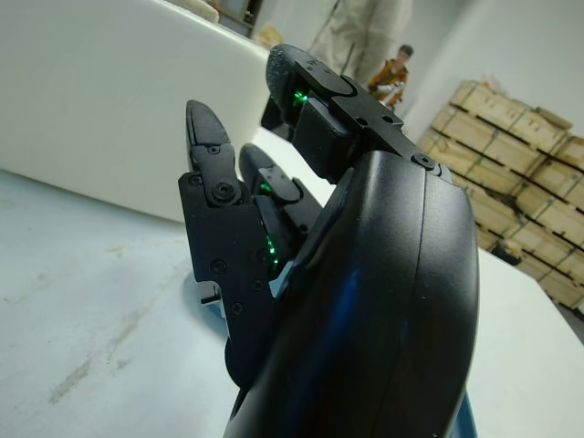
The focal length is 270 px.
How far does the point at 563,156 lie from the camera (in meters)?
2.254

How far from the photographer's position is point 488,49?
2.398m

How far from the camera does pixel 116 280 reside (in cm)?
17.8

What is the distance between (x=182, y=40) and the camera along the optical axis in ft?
0.553

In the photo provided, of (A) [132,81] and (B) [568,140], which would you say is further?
(B) [568,140]

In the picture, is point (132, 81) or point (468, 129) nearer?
point (132, 81)

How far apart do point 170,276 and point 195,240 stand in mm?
141

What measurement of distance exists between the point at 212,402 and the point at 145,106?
0.188 meters

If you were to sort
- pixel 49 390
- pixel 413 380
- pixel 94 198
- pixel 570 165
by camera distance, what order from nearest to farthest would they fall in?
pixel 413 380
pixel 49 390
pixel 94 198
pixel 570 165

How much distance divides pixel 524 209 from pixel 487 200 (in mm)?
295

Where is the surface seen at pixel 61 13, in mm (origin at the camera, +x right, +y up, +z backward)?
(-128, 116, -153)

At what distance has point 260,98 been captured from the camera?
0.653ft

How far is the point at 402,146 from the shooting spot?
84 mm

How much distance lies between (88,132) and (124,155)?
0.026m

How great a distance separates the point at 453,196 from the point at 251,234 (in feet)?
0.174

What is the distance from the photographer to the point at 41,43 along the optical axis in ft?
0.522

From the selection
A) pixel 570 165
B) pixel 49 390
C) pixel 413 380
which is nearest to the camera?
pixel 413 380

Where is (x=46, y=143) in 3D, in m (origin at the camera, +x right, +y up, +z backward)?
(-0.167, 0.050, -0.190)

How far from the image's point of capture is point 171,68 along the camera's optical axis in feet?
0.579

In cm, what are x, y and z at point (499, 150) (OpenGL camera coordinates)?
(191.1, 56.7, -239.4)

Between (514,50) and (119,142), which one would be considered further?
(514,50)

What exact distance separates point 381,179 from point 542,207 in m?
3.103

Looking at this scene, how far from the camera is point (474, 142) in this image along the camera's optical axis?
2.456 meters
